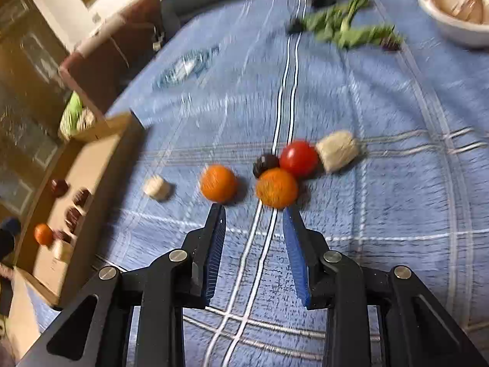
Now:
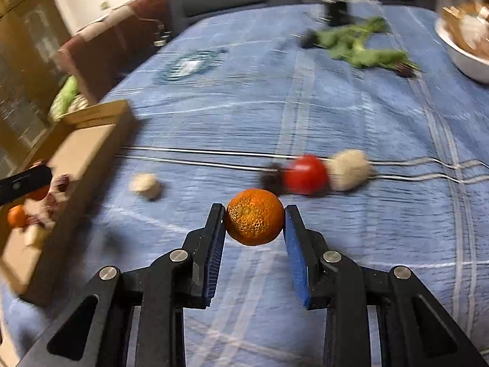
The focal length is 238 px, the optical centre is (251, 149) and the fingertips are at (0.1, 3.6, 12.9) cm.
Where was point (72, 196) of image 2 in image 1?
[90, 209]
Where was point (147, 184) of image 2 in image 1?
[157, 186]
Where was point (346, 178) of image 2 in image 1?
[337, 159]
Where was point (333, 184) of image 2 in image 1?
[325, 166]
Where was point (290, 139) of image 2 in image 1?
[283, 127]
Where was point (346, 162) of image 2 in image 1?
[337, 144]
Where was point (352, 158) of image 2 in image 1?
[342, 139]
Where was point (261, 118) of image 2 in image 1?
[255, 110]
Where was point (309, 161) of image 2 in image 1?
[302, 146]
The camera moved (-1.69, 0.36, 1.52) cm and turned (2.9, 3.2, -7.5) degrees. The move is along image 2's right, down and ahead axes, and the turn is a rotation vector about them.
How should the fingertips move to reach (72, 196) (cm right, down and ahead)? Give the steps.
Match in image 1: (90, 209)
Lens distortion: too large to triangulate
Estimated depth: about 20.1 cm
Right of the camera: about -19.6 cm
Down from the camera: about 5.2 cm
From the fingertips = (right, down, depth) - fingertips = (-19.6, 5.2, 20.1) - (0.1, 3.6, 12.9) = (-19.7, 1.6, 7.2) cm
Between the fingers? no
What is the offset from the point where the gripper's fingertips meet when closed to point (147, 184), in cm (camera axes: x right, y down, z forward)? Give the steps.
Match in image 1: (157, 186)
Lens distortion: too large to triangulate
Estimated depth: about 21.1 cm
Right of the camera: about -10.0 cm
Down from the camera: about 3.4 cm
From the fingertips = (right, down, depth) - fingertips = (-10.0, 3.4, 21.1) - (0.1, 3.6, 12.9) = (-10.1, -0.2, 8.2) cm
Between the fingers? no
